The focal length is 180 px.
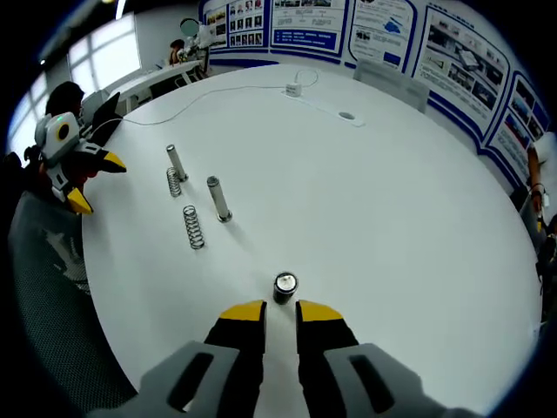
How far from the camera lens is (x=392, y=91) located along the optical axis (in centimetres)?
67.0

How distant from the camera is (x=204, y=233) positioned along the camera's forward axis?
0.622 feet

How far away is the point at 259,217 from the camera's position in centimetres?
20.5

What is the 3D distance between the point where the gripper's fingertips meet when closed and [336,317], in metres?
0.056

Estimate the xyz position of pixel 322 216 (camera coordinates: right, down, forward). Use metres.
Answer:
(0.047, 0.002, 0.210)

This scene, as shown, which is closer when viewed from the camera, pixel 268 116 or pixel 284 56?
pixel 268 116

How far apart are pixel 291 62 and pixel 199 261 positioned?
9.138ft

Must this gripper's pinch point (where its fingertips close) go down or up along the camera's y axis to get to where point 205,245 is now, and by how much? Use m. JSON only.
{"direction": "up", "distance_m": 0.030}

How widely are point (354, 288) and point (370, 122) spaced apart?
405 millimetres

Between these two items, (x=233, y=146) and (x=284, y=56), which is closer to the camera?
(x=233, y=146)

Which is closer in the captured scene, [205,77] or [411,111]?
[411,111]

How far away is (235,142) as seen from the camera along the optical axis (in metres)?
0.290

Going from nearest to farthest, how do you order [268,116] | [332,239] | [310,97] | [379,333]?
[379,333]
[332,239]
[268,116]
[310,97]

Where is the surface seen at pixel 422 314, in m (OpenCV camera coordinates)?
(0.160, 0.114, 0.140)

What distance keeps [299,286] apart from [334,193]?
127 mm

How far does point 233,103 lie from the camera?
400 mm

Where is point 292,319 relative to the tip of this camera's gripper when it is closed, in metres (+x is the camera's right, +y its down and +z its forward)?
(0.005, 0.031, 0.020)

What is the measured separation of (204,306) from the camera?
0.145 meters

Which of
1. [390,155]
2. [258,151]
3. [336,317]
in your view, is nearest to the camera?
[336,317]

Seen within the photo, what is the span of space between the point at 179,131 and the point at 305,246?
1.131 ft

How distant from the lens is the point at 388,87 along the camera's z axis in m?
0.667

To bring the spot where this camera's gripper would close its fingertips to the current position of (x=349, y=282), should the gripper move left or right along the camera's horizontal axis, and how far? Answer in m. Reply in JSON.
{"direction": "right", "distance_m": 0.063}

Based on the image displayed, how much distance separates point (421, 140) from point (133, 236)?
2.172 ft

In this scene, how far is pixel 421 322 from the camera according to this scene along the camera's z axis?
13.5 cm

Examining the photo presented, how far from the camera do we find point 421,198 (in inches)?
9.48

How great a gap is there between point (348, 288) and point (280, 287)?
0.091 metres

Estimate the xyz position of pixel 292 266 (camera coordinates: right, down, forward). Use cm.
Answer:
(1.0, 5.1, 17.4)
